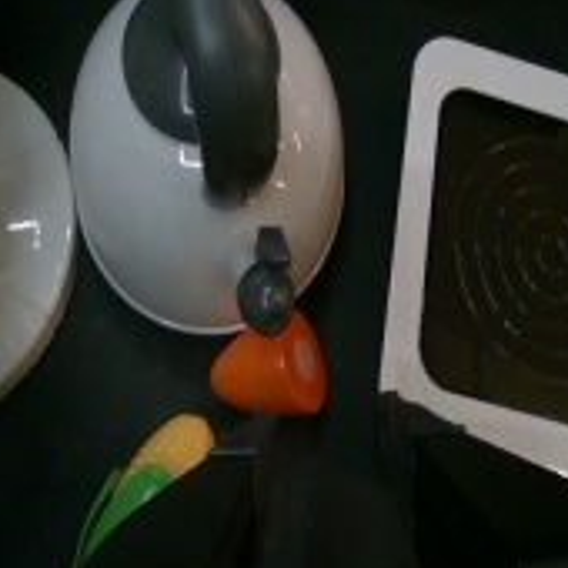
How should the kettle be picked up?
Grip it by its dark handle on top and keep it level while lifting.

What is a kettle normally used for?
It is normally used for boiling water.

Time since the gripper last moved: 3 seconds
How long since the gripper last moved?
3 seconds

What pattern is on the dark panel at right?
It has concentric rings on it.

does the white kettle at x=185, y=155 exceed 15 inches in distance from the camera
no

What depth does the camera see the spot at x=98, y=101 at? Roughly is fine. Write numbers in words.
eight inches

